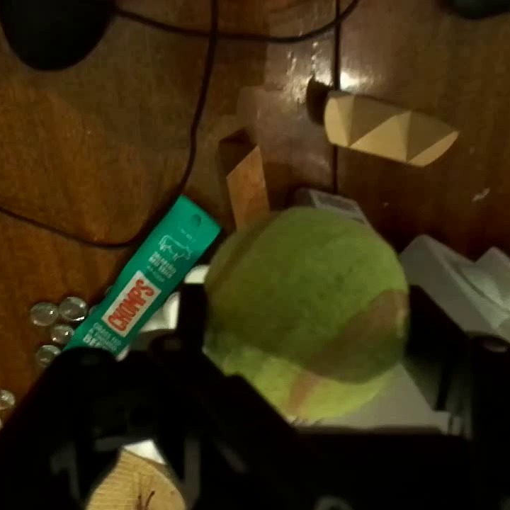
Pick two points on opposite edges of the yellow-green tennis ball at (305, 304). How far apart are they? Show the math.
Real size: about 5.9 cm
Opposite edges: (223, 244), (393, 370)
Size in the image = sqrt((393 - 223)^2 + (370 - 244)^2) = 212 px
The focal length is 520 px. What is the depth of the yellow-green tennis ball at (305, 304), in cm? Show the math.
Distance from the camera = focal length * real size / size in the image = 520 * 5.9 / 212 = 14.5 cm
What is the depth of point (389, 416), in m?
0.261
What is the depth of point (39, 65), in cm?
26.6
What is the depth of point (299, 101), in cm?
29.1
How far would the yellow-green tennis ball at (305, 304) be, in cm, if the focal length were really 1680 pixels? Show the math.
Distance from the camera = focal length * real size / size in the image = 1680 * 5.9 / 212 = 46.8 cm
